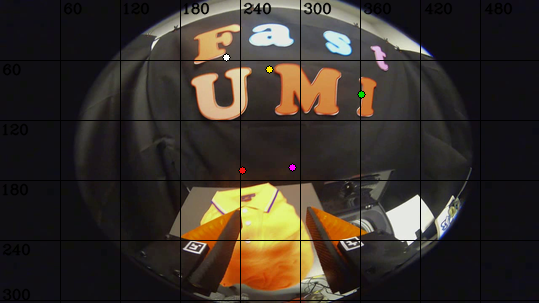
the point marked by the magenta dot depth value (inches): 32
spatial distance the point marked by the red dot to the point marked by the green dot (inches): 36
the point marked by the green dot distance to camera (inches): 25
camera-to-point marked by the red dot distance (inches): 31
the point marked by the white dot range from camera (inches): 18
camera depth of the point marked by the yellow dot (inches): 21
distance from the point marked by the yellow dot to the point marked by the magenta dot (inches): 25
